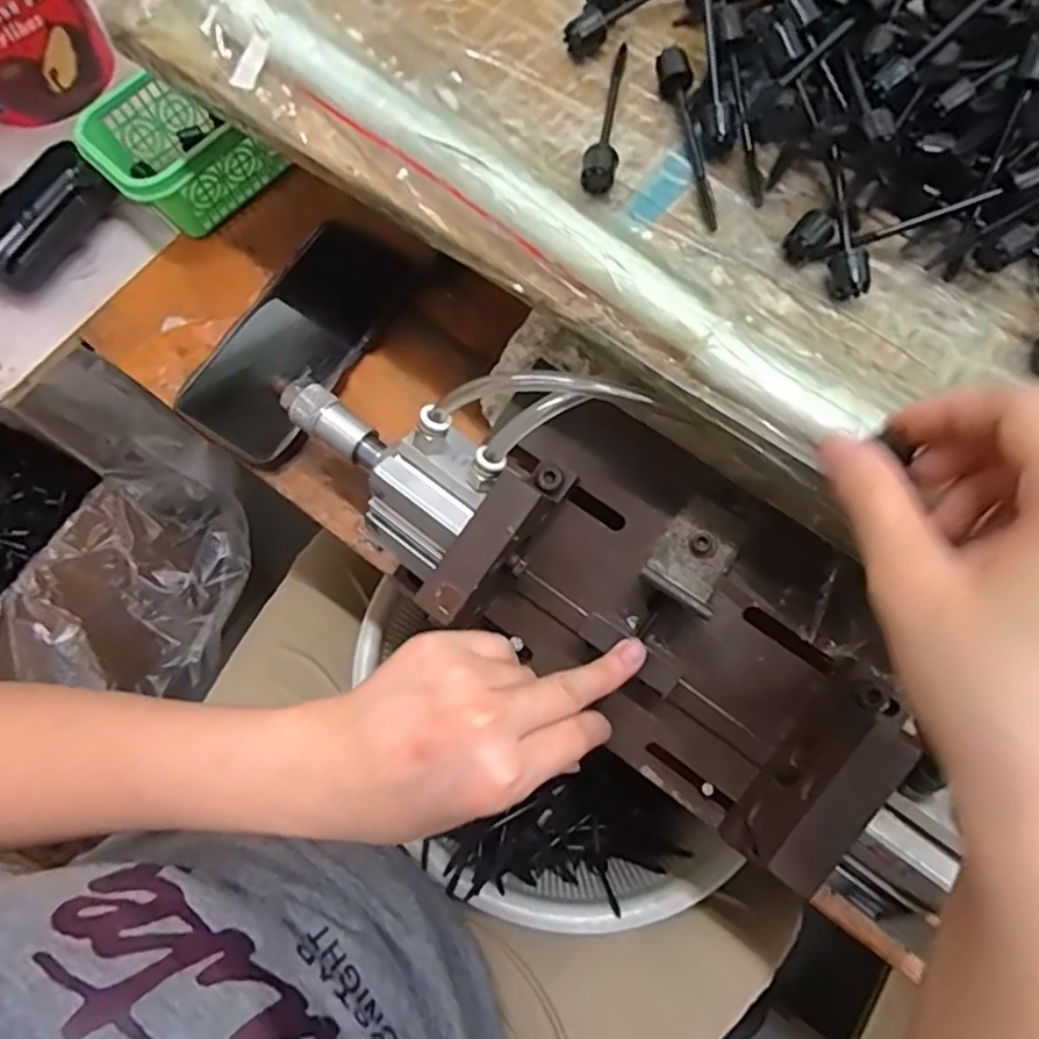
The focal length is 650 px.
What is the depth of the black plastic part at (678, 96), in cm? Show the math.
Edge pixels: (678, 46), (708, 231)
Actual size ~ 8.2 cm
Apparent size = sqrt((708 - 678)**2 + (231 - 46)**2) = 187 px
Depth = focal length * actual size / apparent size = 650 * 8.2 / 187 = 28.5 cm
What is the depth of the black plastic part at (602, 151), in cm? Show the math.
Edge pixels: (627, 46), (589, 195)
Actual size ~ 6.9 cm
Apparent size = sqrt((627 - 589)**2 + (195 - 46)**2) = 154 px
Depth = focal length * actual size / apparent size = 650 * 6.9 / 154 = 29.1 cm
